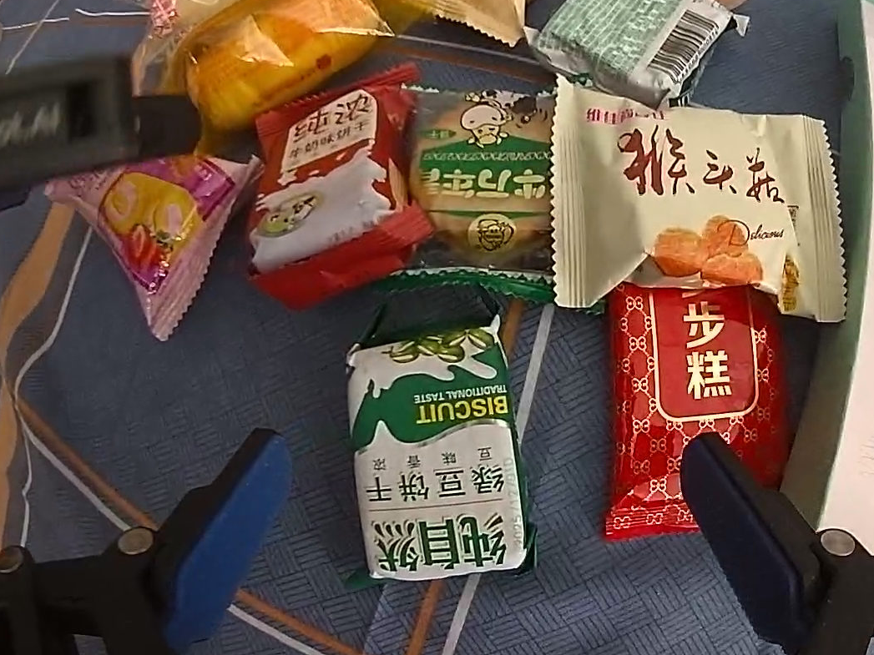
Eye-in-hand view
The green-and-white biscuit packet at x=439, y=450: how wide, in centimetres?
My estimate is 4.0 centimetres.
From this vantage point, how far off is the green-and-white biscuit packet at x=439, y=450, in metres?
I'd estimate 0.116 metres.
